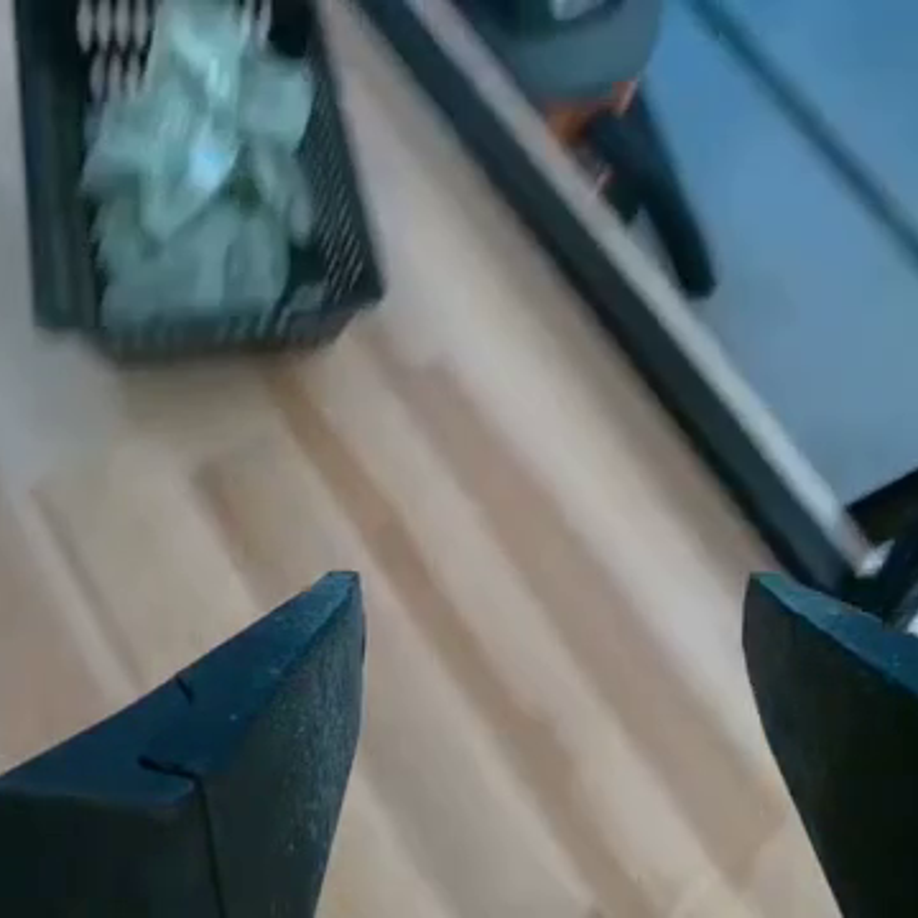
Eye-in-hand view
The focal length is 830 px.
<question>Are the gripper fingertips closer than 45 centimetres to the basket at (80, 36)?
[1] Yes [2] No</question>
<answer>1</answer>
